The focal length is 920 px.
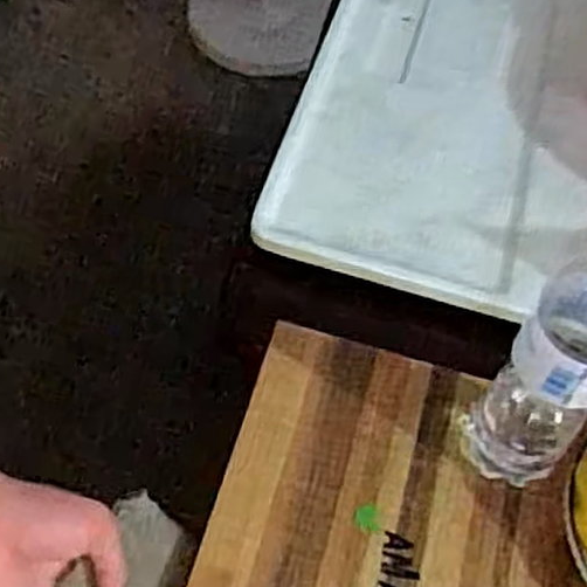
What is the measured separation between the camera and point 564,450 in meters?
0.61

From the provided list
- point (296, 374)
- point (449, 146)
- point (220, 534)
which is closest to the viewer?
point (220, 534)

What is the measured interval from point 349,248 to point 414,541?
23.6 cm

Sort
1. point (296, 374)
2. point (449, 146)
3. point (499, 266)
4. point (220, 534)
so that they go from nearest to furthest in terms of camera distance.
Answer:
point (220, 534) → point (296, 374) → point (499, 266) → point (449, 146)

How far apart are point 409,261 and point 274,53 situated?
4.428 feet

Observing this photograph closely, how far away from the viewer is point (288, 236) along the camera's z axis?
726 millimetres

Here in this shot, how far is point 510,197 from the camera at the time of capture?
30.10 inches

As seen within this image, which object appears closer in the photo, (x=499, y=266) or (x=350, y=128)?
(x=499, y=266)

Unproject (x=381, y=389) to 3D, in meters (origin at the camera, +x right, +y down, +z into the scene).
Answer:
(0.063, 0.068, 0.656)

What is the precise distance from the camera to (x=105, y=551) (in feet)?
1.85

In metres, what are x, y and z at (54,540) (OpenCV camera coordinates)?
(-0.141, 0.146, 0.543)

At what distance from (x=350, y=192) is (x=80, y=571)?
36.4cm

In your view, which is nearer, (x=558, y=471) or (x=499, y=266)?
(x=558, y=471)

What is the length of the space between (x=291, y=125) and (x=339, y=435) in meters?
0.30

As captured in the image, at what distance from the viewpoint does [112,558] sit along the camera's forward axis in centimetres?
56.5

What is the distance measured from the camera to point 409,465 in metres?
0.63

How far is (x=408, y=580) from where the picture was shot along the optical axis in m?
0.59

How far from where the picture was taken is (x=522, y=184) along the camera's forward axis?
2.528ft

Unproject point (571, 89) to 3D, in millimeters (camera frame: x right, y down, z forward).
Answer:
(253, -186, 838)

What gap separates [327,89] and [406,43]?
105 mm

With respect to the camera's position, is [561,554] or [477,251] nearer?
[561,554]

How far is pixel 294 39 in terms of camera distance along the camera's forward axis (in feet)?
6.43

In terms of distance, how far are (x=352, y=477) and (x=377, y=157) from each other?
29.8 cm
